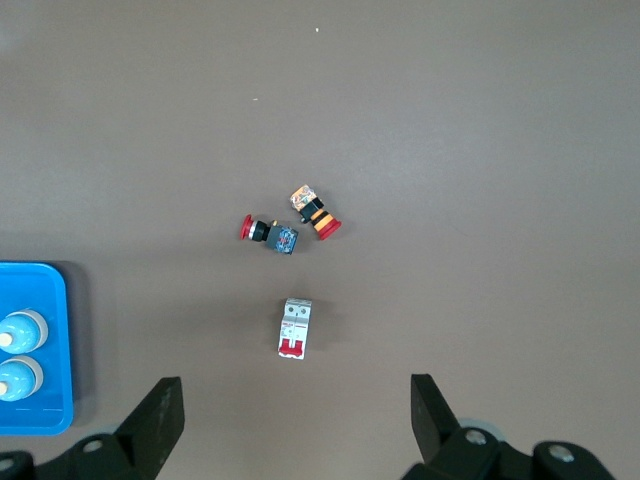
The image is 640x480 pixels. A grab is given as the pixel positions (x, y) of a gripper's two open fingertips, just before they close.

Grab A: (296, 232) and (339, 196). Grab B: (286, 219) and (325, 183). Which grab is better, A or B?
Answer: B

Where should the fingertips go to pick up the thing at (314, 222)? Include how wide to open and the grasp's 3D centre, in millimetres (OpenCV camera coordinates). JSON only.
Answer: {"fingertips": [[294, 187], [335, 235]], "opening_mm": 90, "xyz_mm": [-10, -42, 554]}

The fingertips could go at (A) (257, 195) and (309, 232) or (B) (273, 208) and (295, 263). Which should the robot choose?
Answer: B

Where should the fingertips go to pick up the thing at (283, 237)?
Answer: [[265, 250], [278, 213]]

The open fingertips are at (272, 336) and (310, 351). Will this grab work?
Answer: Yes

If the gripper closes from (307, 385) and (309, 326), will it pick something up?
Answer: No

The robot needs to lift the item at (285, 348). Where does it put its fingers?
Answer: [[276, 322], [315, 327]]

